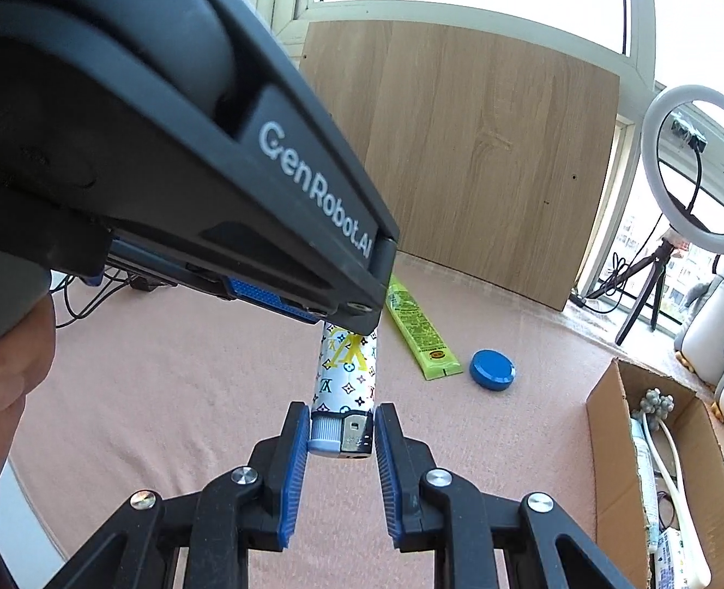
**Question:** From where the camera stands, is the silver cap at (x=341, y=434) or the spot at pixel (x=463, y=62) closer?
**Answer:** The silver cap at (x=341, y=434) is closest.

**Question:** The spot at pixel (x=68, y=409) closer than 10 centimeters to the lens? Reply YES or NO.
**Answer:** NO

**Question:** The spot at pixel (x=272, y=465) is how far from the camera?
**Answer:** I'd say 7.8 centimeters.

